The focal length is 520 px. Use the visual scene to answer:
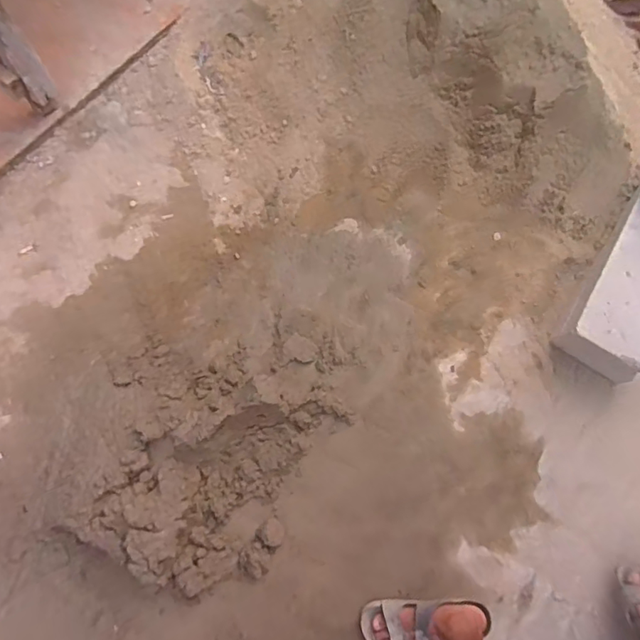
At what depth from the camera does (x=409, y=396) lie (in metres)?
1.240

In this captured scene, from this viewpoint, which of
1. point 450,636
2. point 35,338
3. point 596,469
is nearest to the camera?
point 450,636

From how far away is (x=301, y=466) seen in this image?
48.56 inches

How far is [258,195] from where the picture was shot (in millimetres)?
1389

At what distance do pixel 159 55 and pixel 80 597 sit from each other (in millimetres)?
1278

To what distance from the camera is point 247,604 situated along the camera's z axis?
1166 millimetres

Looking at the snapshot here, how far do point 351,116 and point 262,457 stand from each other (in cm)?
91.8

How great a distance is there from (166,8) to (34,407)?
3.458ft

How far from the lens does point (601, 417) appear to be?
1166 millimetres

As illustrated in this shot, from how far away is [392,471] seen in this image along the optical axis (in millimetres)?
1209

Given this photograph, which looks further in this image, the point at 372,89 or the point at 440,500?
the point at 372,89

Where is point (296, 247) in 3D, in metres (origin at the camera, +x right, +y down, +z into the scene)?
(-0.054, -0.196, 1.390)

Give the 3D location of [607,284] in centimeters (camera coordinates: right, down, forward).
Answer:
(63.5, -7.8, 108.5)

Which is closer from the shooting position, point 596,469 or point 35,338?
point 596,469

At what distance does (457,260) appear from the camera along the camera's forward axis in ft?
4.351

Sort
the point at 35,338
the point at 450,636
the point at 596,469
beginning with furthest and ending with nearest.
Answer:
the point at 35,338, the point at 596,469, the point at 450,636

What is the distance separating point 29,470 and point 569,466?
117.7cm

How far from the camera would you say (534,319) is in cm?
124.4

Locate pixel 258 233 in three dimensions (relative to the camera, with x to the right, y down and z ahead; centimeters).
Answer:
(-15.2, -22.9, 138.1)

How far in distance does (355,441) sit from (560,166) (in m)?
0.872

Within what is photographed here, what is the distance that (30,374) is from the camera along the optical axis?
1.276 meters

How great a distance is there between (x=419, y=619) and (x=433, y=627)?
0.155 ft

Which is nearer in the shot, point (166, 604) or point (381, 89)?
point (166, 604)
